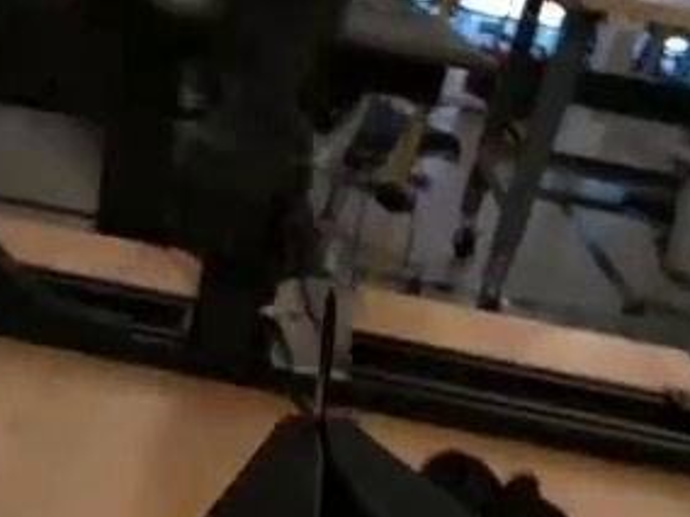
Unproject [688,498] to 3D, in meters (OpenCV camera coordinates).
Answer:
(0.221, 0.157, 0.533)

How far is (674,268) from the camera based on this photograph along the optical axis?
2.120 metres

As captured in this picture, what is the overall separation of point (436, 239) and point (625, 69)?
77.4 centimetres

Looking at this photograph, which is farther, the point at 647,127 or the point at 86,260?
the point at 647,127

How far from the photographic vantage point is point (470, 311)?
2.266ft

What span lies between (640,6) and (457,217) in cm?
95.7

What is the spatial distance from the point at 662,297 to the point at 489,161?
0.710 metres

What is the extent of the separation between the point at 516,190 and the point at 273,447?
2261mm

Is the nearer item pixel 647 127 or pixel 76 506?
pixel 76 506

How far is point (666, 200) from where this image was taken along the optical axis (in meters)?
2.391

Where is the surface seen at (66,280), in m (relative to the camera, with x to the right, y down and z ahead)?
(-0.206, 0.016, 0.563)

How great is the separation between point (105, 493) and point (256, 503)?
1.219ft

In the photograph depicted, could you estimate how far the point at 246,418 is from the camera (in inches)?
19.70

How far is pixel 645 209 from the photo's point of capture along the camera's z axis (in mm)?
2445

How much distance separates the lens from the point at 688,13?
81.09 inches

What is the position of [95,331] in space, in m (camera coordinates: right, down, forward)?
(-0.169, 0.049, 0.517)

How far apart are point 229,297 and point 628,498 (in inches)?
11.25

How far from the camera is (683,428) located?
58.2 cm

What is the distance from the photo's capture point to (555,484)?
1.688ft

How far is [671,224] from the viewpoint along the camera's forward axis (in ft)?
7.293

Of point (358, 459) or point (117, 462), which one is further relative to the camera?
point (117, 462)

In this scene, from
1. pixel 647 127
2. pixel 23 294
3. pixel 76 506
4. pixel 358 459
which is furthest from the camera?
pixel 647 127

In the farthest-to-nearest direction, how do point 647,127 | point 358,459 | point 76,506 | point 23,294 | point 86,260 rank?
1. point 647,127
2. point 86,260
3. point 23,294
4. point 76,506
5. point 358,459
